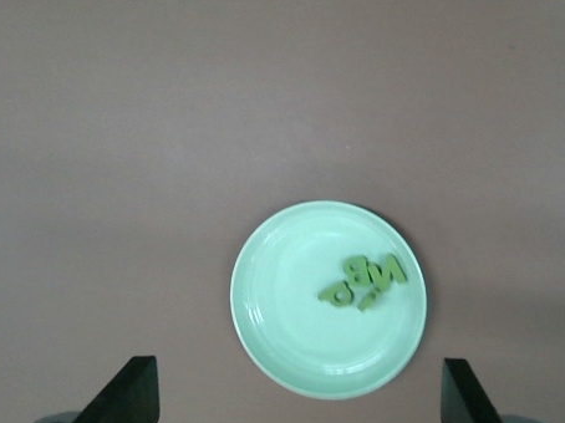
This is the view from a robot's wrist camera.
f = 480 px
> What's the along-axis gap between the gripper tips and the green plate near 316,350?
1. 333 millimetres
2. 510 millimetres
1
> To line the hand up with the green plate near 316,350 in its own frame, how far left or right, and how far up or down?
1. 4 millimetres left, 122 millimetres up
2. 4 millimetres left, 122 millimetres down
2
